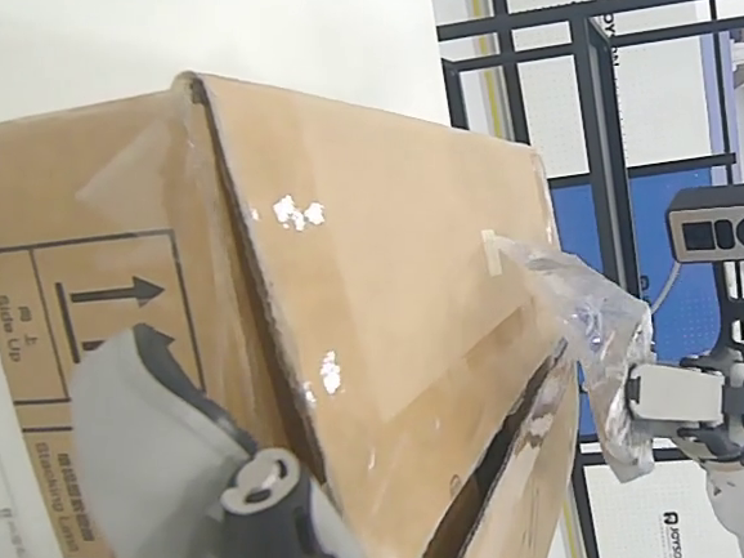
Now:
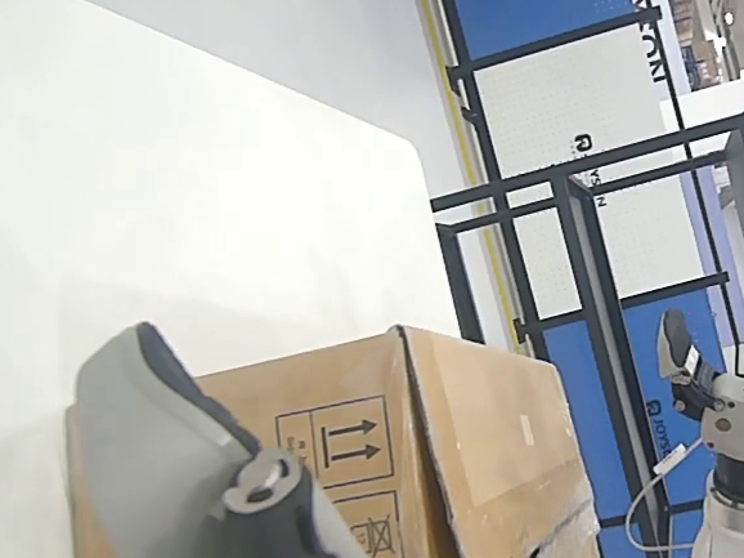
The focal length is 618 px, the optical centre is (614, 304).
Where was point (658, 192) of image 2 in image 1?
[677, 54]
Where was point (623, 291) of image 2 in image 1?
[631, 159]
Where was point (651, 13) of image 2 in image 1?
out of view
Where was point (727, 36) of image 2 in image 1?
out of view
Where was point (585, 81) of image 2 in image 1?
out of view
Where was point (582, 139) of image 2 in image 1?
out of view
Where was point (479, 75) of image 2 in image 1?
out of view
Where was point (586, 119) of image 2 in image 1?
out of view
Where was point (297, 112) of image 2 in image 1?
out of view
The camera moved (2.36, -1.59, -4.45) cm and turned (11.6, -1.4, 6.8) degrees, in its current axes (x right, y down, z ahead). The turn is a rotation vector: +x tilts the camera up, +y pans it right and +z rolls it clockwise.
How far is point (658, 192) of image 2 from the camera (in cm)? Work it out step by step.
Same point in image 1: (677, 54)
Lens distortion: small
Without the rotation = (677, 54) rotated by (-11.6, 1.4, -6.8) degrees = (667, 184)
Shift in x = 667 - 658 = 9 px, too small to triangulate
Depth ≈ 321.6 cm
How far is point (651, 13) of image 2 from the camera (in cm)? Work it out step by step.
Same point in image 1: out of view, so can't triangulate
Depth ≈ 313.0 cm
